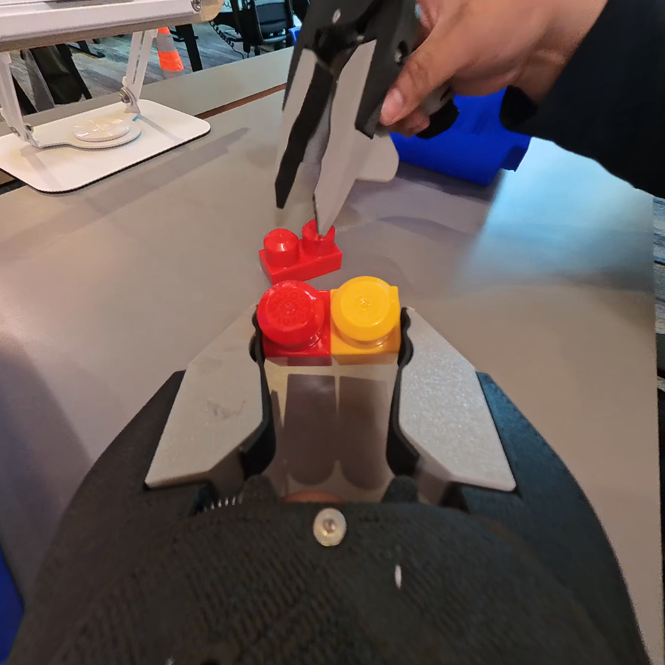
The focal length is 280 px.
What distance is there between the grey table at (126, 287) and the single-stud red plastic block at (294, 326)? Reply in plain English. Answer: Roughly 19.5 cm.
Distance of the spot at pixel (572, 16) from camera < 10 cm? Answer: no
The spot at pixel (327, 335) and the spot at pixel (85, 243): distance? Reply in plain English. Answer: My estimate is 26.6 cm.
